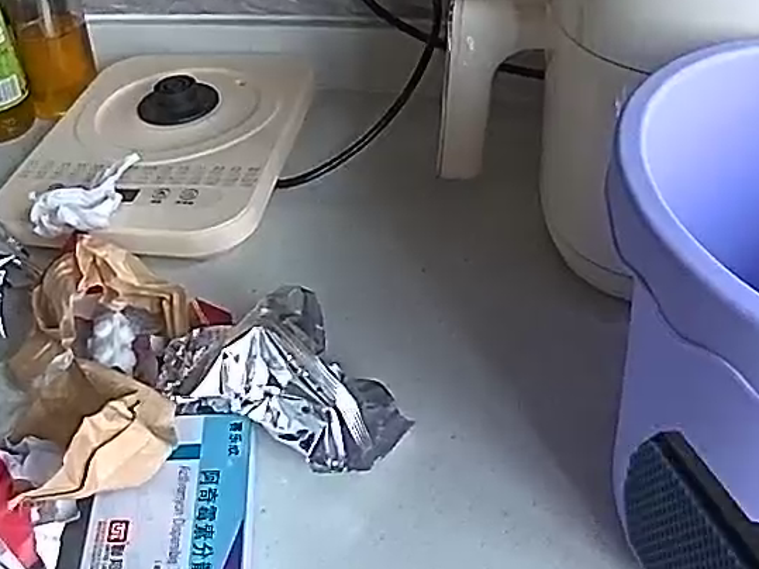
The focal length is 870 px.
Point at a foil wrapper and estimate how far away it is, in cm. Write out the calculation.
Pixel: (266, 369)
Edge pixels: (226, 327), (337, 471)
Span in pixels = √((337 − 226)² + (471 − 327)²) = 182 px
Physical span ≈ 7.6 cm
Distance = focal length × physical span / span in pixels = 870 × 7.6 / 182 = 36.3 cm
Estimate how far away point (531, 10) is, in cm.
42.1
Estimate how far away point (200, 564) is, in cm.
29.6
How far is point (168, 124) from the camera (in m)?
0.563
